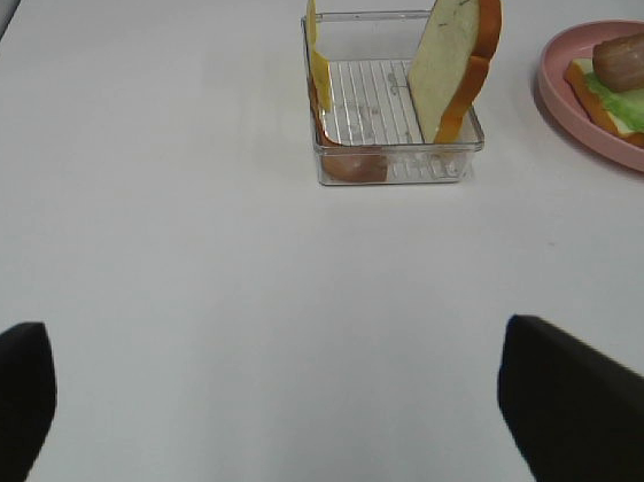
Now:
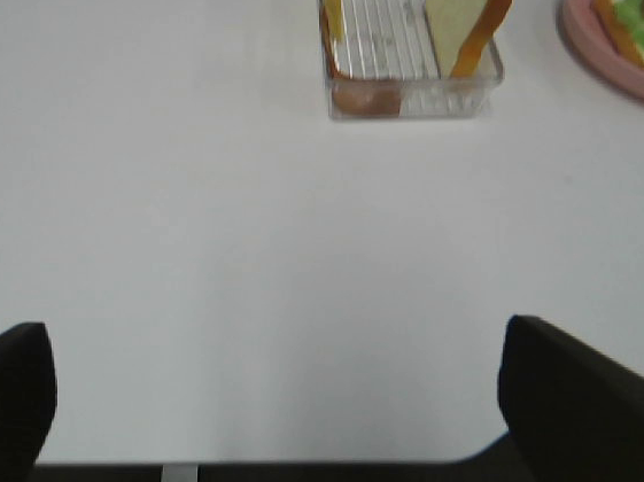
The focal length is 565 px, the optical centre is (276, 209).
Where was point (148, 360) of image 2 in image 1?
[137, 425]
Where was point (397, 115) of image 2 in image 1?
[384, 181]
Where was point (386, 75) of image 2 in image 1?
[372, 143]
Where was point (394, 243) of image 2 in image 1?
[384, 304]
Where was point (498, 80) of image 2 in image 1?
[479, 146]
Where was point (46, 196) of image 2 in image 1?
[40, 259]
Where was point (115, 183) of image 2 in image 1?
[109, 245]
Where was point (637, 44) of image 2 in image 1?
[609, 112]
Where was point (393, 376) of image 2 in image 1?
[386, 440]
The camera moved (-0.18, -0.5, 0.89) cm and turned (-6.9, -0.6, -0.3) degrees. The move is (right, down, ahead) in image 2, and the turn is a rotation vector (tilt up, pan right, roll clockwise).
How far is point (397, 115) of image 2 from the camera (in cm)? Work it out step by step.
In image 1: (384, 181)
Lens distortion: small
With the camera's turn undone = (384, 181) rotated by (6.9, 0.6, 0.3) degrees = (392, 113)
Shift in x = 392 - 397 = -5 px, too small to triangulate
Estimated depth: about 45.9 cm
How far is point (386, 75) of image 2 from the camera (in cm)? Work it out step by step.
In image 1: (372, 143)
Lens distortion: small
With the camera's turn undone = (372, 143) rotated by (6.9, 0.6, 0.3) degrees = (381, 73)
Shift in x = 381 - 386 = -5 px, too small to triangulate
Estimated depth: about 49.0 cm
